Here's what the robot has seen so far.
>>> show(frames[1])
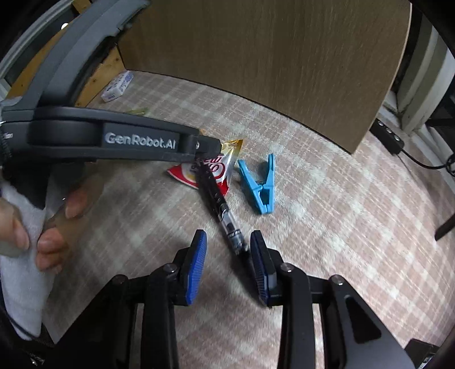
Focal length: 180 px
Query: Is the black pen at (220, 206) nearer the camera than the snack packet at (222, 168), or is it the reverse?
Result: It's the black pen.
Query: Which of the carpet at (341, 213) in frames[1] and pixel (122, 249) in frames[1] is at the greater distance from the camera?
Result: Pixel (122, 249) in frames[1] lies farther out.
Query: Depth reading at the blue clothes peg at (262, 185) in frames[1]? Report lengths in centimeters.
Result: Its depth is about 15.0 cm.
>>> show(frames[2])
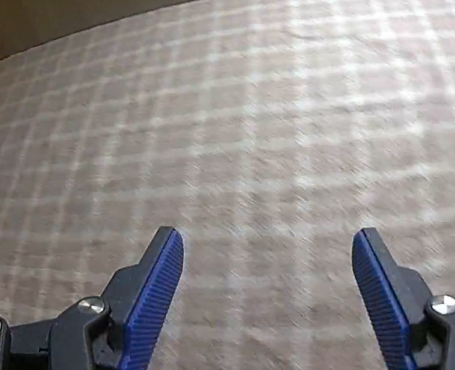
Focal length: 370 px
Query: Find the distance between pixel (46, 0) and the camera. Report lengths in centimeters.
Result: Depth: 45.9 cm.
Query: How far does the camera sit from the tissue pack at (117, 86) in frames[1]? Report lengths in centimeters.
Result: Roughly 26.9 cm from the viewpoint.
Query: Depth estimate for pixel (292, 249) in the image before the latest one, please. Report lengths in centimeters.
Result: The depth is 13.2 cm.
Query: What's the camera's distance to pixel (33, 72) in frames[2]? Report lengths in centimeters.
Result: Roughly 48.8 cm.
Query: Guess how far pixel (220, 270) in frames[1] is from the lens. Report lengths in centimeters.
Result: Around 13.6 cm.
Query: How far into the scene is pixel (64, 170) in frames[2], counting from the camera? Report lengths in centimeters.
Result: It's about 37.2 cm away.
